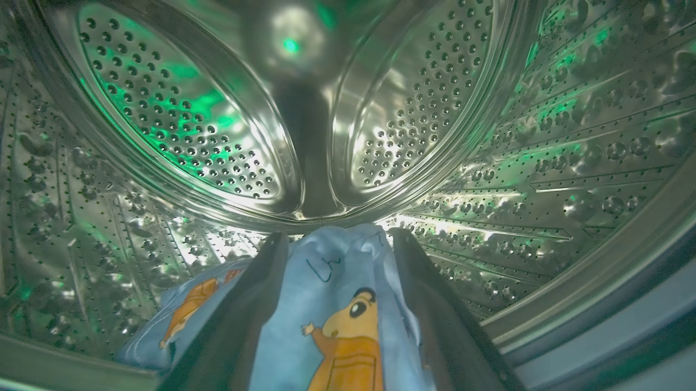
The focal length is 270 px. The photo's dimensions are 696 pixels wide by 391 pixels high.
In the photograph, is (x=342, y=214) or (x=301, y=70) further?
(x=342, y=214)

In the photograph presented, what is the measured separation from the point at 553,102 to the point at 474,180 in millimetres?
113

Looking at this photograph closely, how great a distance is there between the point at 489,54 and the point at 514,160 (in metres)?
0.133

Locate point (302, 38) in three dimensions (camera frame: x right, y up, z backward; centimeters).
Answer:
(-4.8, 15.8, -27.2)

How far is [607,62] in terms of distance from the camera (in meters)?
0.211

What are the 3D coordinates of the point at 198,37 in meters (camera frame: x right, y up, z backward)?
(-0.152, 0.154, -0.259)

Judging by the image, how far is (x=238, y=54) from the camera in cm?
27.4

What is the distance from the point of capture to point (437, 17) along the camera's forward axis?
28.3cm

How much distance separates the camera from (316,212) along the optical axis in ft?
1.300

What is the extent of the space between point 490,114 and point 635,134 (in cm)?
15.7

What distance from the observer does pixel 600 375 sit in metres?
0.097

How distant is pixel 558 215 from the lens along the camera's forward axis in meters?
0.222

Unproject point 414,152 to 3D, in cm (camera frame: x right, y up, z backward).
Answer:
(9.2, 5.1, -36.6)

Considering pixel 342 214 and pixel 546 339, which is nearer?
pixel 546 339

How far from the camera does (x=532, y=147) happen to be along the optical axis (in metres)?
0.271

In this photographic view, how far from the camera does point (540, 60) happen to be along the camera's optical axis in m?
0.276

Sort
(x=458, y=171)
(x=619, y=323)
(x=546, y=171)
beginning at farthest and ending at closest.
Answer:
(x=458, y=171), (x=546, y=171), (x=619, y=323)

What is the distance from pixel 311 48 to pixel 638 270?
30.0 centimetres

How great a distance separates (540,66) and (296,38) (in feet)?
0.860

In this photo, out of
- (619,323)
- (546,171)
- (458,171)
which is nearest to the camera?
(619,323)

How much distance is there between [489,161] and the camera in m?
0.316

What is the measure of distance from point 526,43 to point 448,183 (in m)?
0.184

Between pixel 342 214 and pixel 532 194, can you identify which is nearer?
pixel 532 194
